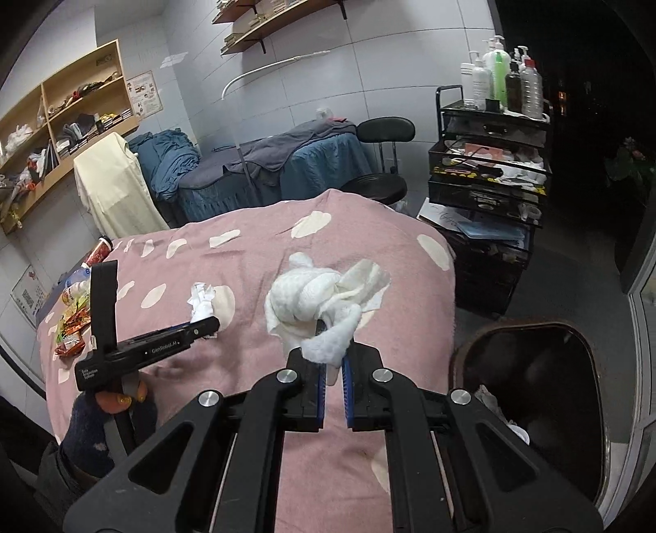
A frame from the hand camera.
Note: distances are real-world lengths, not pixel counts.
Report the point-to-point distance between the point at (496, 92) and the point at (499, 194).
14.6 in
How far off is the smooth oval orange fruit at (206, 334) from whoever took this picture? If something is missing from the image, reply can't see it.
can't see it
Need to know how much deeper the point at (316, 110) is than the tissue wad at (311, 299). If something is missing from the image, reply can't see it.
49.0 in
